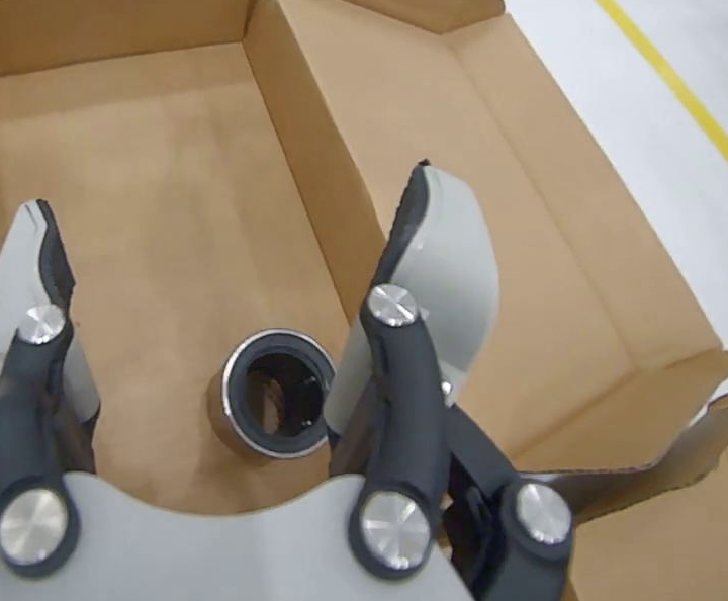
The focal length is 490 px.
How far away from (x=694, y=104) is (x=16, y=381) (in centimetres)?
198.4

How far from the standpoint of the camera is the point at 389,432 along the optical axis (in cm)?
7.8

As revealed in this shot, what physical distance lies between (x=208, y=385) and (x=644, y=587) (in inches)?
8.86

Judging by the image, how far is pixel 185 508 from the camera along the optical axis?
250 mm

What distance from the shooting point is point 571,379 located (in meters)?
0.32

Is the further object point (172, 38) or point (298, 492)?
point (172, 38)

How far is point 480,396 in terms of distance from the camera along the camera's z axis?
25.2 cm

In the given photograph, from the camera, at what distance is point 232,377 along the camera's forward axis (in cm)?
20.4

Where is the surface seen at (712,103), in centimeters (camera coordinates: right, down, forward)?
(110.0, -61.5, 166.0)

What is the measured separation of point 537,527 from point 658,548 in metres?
0.25

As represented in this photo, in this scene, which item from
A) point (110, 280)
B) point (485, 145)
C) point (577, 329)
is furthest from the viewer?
point (485, 145)

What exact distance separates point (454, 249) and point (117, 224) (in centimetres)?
23.6

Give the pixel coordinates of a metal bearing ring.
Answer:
(273,394)

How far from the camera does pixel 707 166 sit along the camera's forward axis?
1.53 m

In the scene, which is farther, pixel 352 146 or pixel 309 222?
pixel 309 222

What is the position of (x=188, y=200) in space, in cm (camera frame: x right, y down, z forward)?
(-11.0, -6.0, 28.6)

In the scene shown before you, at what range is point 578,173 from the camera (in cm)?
41.5

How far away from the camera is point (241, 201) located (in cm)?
29.9
